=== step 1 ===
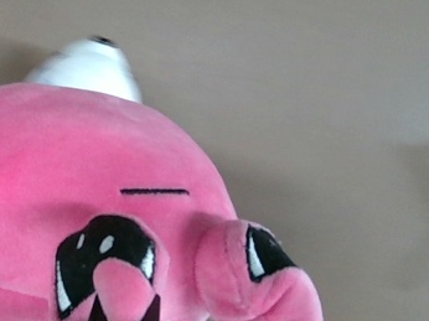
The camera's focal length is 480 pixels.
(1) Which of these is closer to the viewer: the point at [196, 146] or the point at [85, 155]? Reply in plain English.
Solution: That's the point at [85, 155].
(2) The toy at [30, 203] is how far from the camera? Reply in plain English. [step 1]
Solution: Roughly 181 mm from the viewpoint.
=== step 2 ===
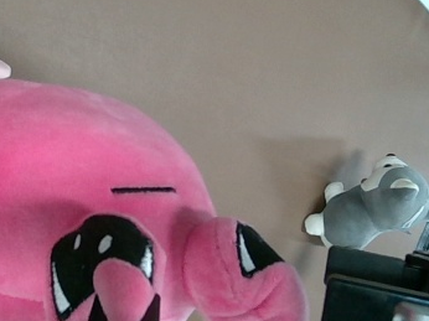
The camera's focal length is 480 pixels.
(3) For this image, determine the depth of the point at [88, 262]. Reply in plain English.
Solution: 155 mm or so.
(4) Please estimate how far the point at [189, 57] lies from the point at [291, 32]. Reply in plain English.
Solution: Approximately 199 mm.
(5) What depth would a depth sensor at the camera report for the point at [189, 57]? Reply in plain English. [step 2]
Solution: Roughly 653 mm from the viewpoint.
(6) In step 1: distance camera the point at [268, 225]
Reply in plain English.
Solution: 685 mm from the camera.
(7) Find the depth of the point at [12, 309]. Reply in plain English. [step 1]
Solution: The camera is 172 mm from the point at [12, 309].
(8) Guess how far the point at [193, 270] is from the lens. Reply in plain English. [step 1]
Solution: 194 mm from the camera.
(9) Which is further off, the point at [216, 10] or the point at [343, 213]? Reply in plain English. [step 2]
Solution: The point at [343, 213], by depth.
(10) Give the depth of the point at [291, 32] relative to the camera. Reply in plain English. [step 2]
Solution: 765 mm, roughly.
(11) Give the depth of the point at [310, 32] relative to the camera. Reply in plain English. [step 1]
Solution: Approximately 651 mm.
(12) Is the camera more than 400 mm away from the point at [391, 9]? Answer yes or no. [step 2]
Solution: Yes.
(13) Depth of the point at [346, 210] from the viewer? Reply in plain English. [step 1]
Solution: Close to 748 mm.
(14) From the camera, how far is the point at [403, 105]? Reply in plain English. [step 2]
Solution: Looks like 1009 mm.
